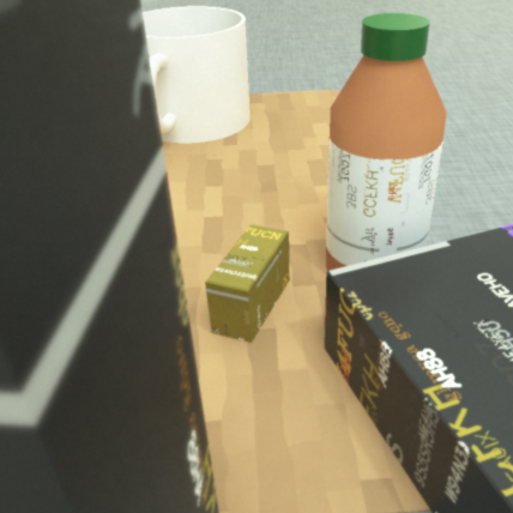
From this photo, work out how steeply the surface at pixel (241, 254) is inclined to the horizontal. About 0 deg
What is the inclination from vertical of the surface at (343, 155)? About 0 deg
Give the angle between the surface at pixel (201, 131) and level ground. About 89 deg
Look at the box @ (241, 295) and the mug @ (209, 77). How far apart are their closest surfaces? About 16.9cm
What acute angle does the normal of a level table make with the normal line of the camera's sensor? About 56 deg
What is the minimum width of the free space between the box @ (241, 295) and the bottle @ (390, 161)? About 2.3cm
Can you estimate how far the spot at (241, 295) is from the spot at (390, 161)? About 9.4cm
